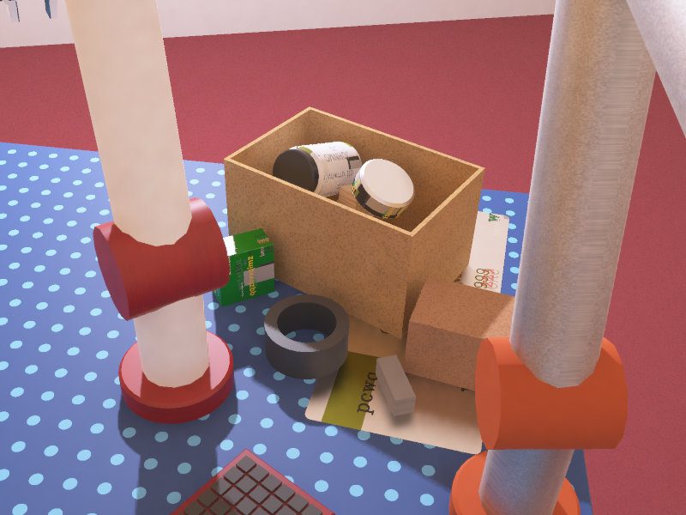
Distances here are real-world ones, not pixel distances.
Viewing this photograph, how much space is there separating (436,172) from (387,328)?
240mm

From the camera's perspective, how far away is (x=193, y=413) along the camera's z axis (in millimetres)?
896

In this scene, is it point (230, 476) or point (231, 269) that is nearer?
point (230, 476)

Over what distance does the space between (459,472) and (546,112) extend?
0.416 metres

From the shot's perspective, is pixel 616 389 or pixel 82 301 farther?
pixel 82 301

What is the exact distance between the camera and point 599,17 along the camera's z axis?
20.78 inches

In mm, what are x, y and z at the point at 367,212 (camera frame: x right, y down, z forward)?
(35, -65, 1105)

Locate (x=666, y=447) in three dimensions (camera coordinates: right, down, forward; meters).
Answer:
(0.838, 0.492, 1.987)

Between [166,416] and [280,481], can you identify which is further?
[166,416]

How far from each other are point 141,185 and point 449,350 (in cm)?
41.7

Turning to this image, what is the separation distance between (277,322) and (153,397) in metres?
0.184

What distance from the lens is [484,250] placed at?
1194 millimetres

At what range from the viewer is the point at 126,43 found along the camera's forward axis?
2.238 feet

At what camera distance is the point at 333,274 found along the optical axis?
104.2 cm

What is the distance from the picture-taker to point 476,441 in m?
0.897

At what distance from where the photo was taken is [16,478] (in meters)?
0.836

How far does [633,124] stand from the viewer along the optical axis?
56.1 centimetres
